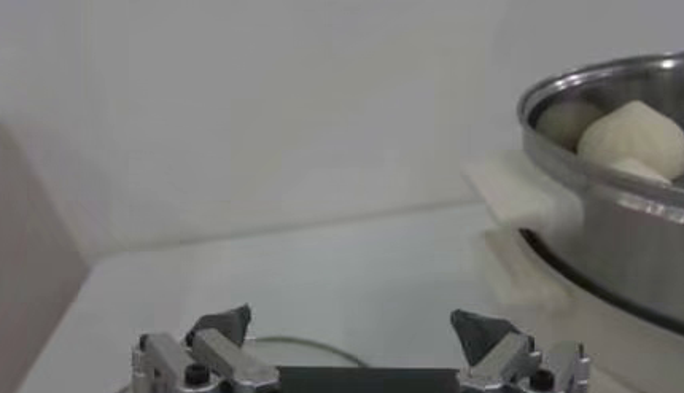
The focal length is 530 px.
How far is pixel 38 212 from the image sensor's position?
659 mm

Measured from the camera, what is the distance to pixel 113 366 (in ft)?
1.60

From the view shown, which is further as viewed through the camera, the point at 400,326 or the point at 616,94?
the point at 400,326

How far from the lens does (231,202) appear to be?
667 mm

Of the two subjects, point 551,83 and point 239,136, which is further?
point 239,136

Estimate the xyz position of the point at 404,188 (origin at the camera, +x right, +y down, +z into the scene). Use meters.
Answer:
(0.080, -0.011, 0.673)

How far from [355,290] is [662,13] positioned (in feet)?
1.53

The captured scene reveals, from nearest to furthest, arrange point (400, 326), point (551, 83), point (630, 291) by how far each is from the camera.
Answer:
point (630, 291)
point (551, 83)
point (400, 326)

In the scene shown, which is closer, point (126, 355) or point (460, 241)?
point (126, 355)

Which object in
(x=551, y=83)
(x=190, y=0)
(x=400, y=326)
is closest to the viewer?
(x=551, y=83)

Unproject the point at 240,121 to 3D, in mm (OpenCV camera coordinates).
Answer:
(-121, -89, 623)

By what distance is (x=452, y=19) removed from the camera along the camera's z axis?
585 mm

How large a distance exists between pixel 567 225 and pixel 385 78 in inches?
14.57

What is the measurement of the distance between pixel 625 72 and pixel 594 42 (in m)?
0.23

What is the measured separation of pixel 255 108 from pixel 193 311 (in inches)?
9.44

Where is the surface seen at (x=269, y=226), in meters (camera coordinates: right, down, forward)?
(-0.094, 0.039, 0.682)

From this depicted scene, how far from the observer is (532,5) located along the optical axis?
0.58 meters

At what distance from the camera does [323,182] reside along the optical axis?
66.2cm

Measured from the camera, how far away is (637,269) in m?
0.26

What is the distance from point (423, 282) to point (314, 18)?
1.016 ft

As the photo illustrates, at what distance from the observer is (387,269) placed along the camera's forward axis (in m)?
0.57

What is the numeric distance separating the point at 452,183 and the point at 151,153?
37.7 cm

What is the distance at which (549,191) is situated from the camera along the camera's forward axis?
0.942 feet
